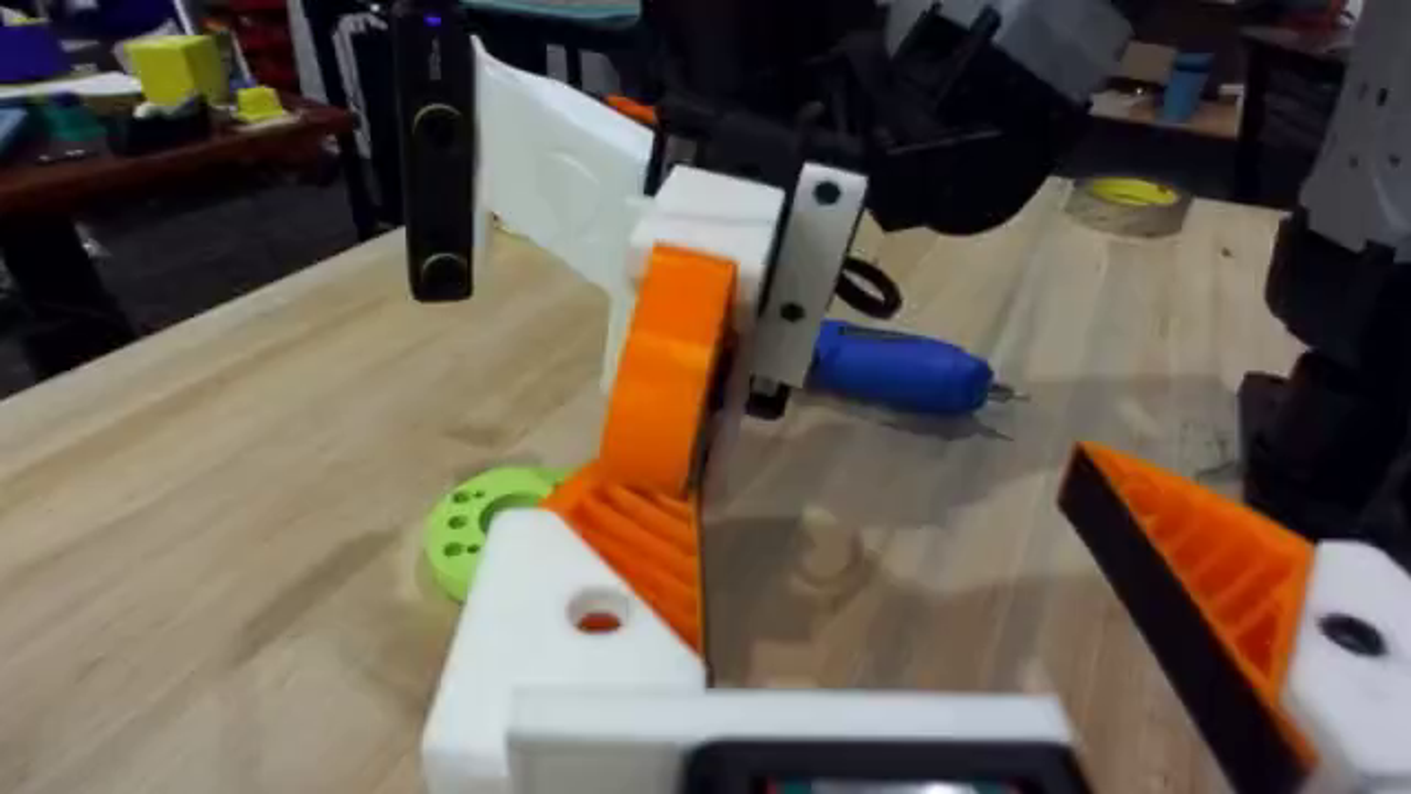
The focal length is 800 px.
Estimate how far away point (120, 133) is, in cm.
126.9
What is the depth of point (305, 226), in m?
3.102
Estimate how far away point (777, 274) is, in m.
0.237
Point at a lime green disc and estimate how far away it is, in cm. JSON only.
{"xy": [512, 486], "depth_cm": 41.3}
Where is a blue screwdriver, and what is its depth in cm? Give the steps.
Position in the image: (909, 373)
Opposite edges: (910, 410), (925, 339)
Size in pixels = sqrt((925 - 910)^2 + (410 - 339)^2) = 73 px
Physical size ≈ 4.4 cm
Distance = focal length * physical size / size in pixels = 800 * 4.4 / 73 = 48.2 cm
